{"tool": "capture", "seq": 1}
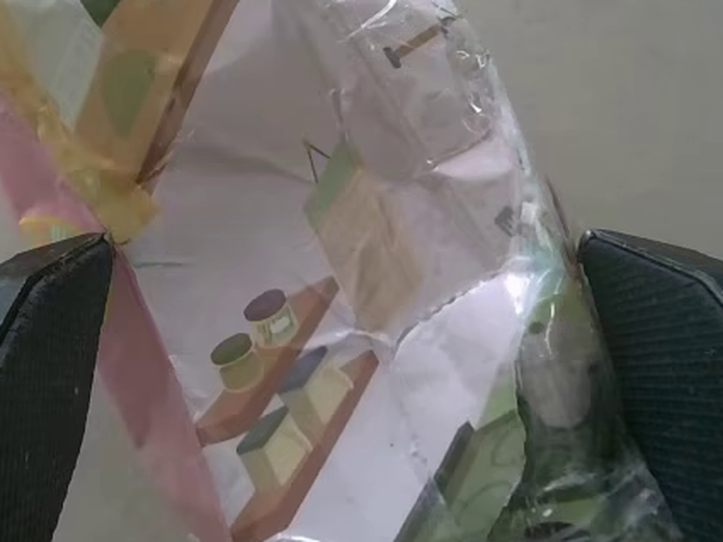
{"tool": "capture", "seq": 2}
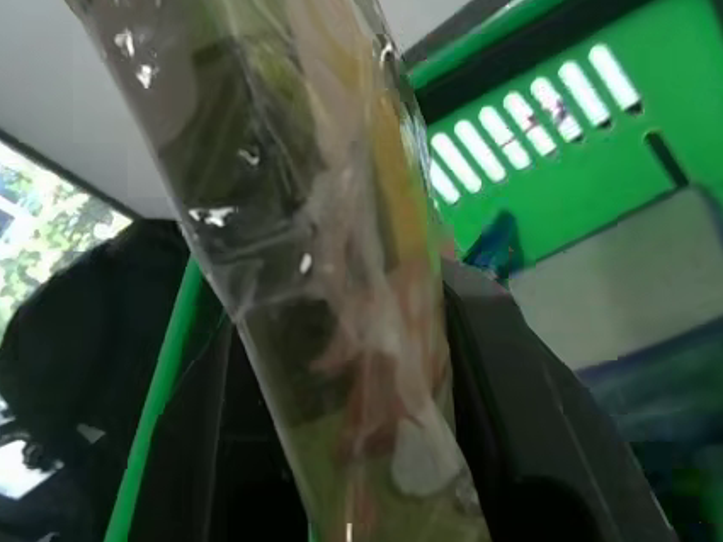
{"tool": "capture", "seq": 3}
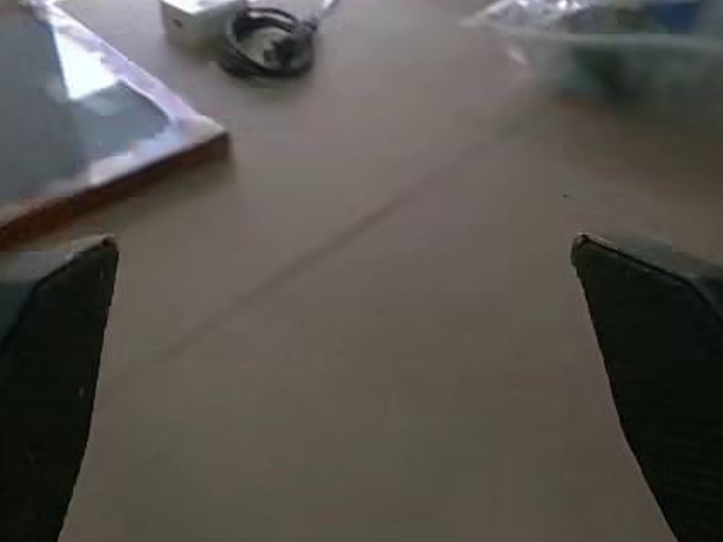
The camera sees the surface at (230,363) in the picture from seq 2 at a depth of 7 cm.
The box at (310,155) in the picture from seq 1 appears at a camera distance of 10 cm.
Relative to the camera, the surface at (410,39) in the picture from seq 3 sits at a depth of 44 cm.
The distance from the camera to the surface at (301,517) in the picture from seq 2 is 7 cm.
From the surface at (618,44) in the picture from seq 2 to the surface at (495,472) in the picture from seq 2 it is 27 cm.
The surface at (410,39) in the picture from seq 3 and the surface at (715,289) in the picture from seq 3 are 39 cm apart.
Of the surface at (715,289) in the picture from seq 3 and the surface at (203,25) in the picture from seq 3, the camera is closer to the surface at (715,289) in the picture from seq 3.
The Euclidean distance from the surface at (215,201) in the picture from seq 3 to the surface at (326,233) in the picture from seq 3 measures 5 cm.
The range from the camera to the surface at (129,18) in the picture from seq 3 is 47 cm.
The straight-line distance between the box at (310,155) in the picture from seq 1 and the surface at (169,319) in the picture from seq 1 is 3 cm.
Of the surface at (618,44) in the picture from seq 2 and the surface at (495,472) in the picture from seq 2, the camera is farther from the surface at (618,44) in the picture from seq 2.
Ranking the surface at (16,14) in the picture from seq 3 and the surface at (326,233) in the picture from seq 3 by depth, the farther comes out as the surface at (16,14) in the picture from seq 3.
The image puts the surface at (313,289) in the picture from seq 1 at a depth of 10 cm.
